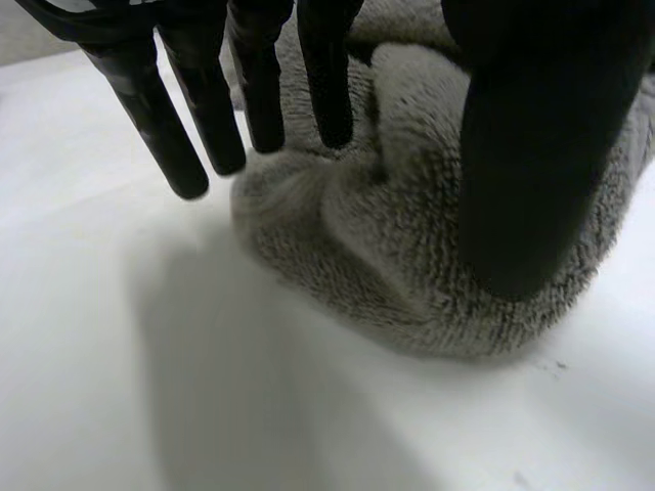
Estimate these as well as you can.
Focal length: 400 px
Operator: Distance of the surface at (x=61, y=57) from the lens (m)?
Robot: 0.580m
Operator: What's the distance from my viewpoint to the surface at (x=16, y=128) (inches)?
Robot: 13.2in
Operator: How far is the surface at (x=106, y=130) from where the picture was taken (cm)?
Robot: 31.7cm
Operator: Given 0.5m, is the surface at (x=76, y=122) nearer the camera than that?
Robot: yep
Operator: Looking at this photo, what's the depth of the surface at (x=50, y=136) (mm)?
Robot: 316mm
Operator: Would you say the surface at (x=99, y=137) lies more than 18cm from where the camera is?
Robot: yep
